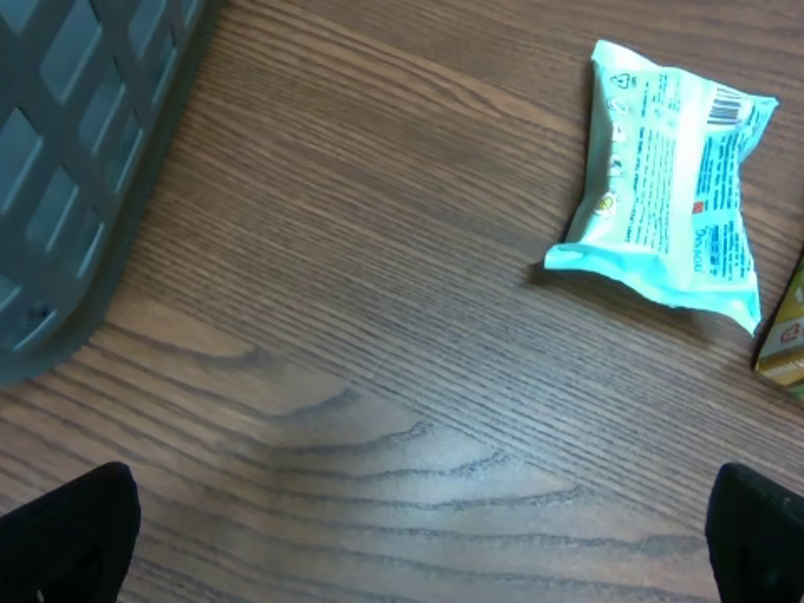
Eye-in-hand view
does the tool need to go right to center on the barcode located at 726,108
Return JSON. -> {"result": true}
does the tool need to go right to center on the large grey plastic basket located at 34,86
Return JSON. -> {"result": false}
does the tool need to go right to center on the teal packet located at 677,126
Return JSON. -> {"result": true}
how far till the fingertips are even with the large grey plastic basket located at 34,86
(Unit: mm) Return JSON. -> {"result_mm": 60}
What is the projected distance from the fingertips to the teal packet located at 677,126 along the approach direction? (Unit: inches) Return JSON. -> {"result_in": 6.9}
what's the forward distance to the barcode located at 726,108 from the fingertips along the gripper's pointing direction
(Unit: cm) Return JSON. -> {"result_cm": 18.4}
